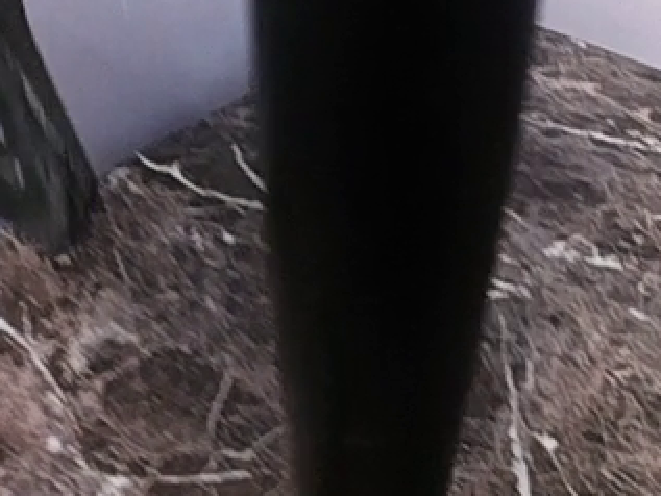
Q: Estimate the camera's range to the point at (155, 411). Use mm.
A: roughly 334 mm
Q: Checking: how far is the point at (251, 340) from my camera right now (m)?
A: roughly 0.364 m
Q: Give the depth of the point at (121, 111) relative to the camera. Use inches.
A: roughly 20.9 in
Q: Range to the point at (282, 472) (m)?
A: roughly 0.304 m
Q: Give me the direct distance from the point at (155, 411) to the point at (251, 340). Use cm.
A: roughly 6.2 cm
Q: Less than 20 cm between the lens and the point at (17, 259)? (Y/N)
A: N
